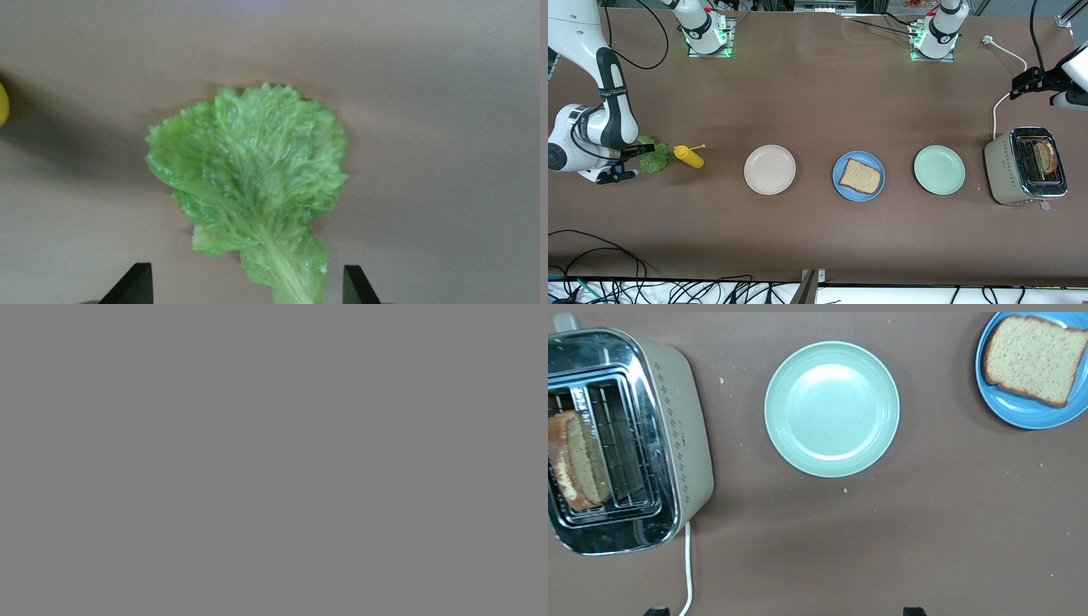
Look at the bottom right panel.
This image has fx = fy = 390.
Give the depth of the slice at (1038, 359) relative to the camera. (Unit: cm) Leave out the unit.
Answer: 56.4
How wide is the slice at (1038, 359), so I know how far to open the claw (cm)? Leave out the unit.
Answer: 13.6
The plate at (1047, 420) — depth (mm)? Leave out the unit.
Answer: 589
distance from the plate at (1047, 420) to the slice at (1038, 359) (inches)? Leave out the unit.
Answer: 3.6
